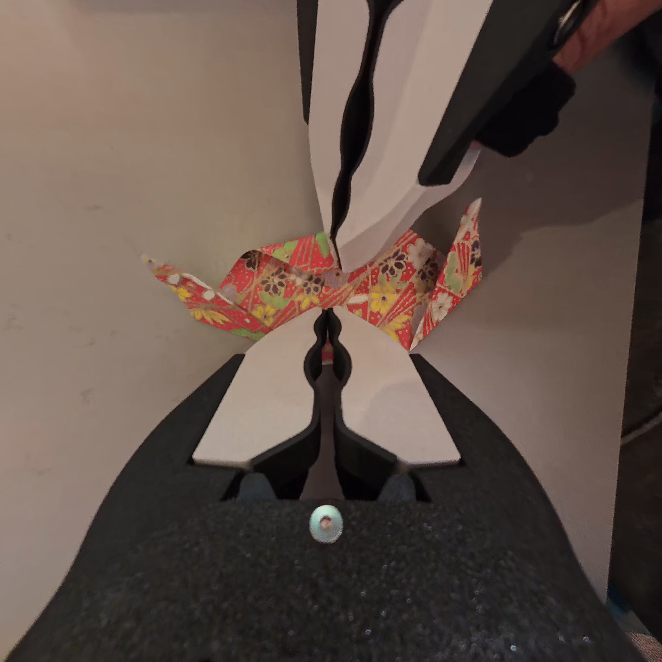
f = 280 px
How far back from the lens is the spot at pixel (x=637, y=358)?
(A) 16.0 centimetres (B) 33.6 centimetres (C) 7.6 centimetres
=> (A) 16.0 centimetres
How far into the scene is the spot at pixel (x=582, y=333), counting from the camera?
(A) 30.4 centimetres (B) 44.2 centimetres (C) 20.8 centimetres (D) 14.3 centimetres
=> (D) 14.3 centimetres
What's the range from the camera to the spot at pixel (x=39, y=76)?
(A) 4.4 centimetres (B) 28.9 centimetres (C) 15.4 centimetres (D) 8.2 centimetres
=> (C) 15.4 centimetres
If you stretched a string from the spot at pixel (x=39, y=76) straight to the spot at pixel (x=100, y=237), how long would it be?
(A) 17.7 centimetres (B) 5.4 centimetres (C) 31.9 centimetres (D) 9.8 centimetres
=> (D) 9.8 centimetres
